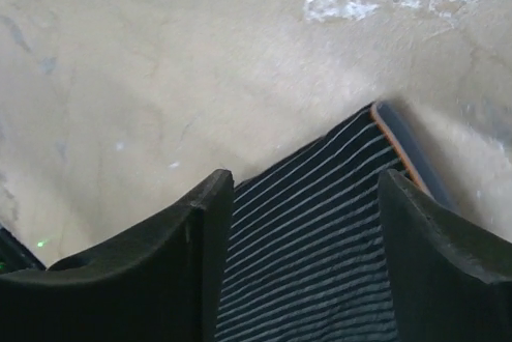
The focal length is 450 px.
distance gripper fingertips→the striped cloth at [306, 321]? -> 13.8 centimeters
